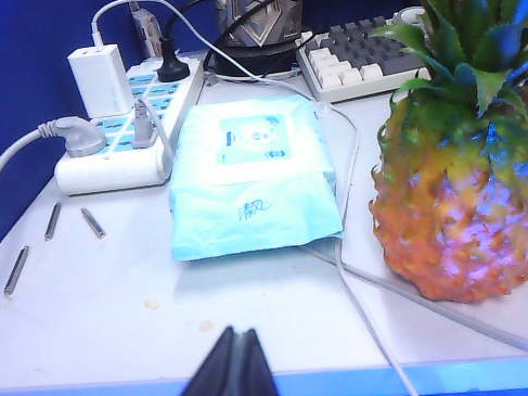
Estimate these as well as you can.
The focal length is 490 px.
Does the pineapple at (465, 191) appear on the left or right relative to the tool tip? right
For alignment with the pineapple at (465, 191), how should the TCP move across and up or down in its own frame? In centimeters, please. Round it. 9 centimeters right, 6 centimeters down
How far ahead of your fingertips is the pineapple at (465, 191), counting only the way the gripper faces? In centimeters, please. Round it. 13 centimeters
